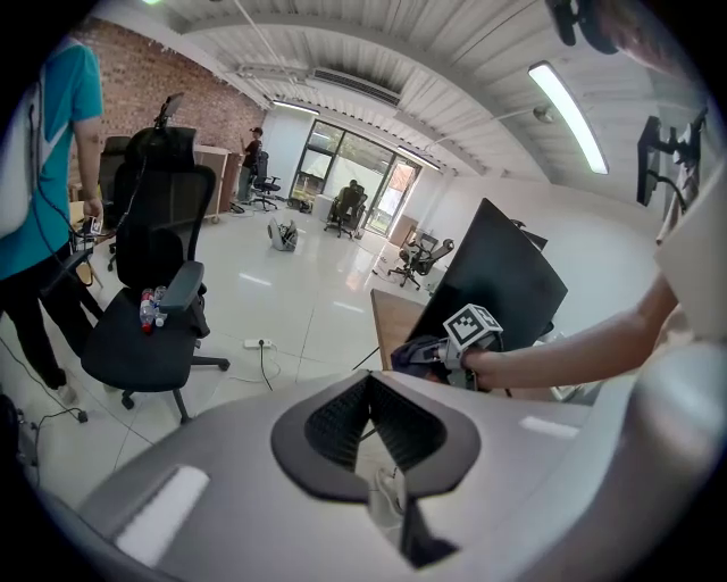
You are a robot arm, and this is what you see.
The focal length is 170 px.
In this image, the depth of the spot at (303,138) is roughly 347 cm.
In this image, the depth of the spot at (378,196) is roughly 452 cm.
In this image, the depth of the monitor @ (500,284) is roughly 34 cm.
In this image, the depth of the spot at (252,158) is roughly 256 cm.
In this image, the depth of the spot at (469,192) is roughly 319 cm.
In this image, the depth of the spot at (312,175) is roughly 413 cm.
